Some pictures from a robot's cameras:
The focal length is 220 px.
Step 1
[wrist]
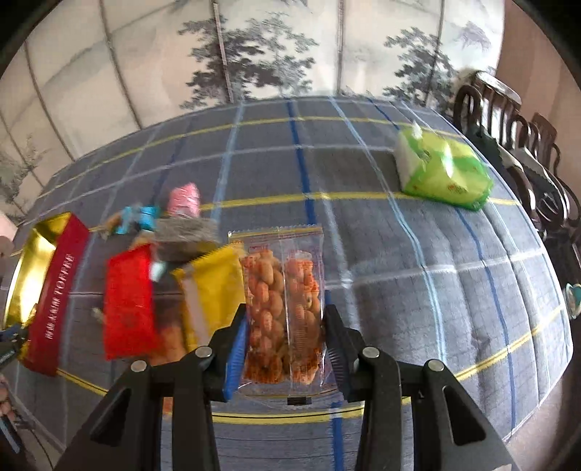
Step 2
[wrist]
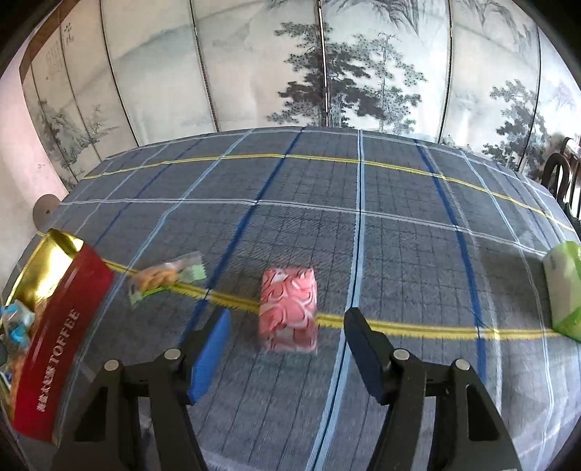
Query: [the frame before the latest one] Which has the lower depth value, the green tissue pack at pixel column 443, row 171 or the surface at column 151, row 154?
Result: The green tissue pack at pixel column 443, row 171.
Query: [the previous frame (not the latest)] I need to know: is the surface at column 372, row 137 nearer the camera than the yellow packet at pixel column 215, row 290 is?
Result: Nope.
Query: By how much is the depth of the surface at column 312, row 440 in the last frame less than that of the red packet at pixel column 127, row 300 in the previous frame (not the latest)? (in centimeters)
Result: 6.6 centimetres.
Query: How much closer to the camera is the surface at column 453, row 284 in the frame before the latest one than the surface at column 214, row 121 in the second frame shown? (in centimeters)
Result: 66.6 centimetres.
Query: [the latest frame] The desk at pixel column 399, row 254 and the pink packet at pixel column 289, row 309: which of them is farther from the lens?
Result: The desk.
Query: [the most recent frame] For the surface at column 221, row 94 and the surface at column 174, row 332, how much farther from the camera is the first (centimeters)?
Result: 59.4 centimetres.
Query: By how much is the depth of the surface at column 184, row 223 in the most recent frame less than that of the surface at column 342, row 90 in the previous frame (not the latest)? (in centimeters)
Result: 61.3 centimetres.
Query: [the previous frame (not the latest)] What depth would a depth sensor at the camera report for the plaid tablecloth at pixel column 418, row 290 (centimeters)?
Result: 17.5 centimetres.
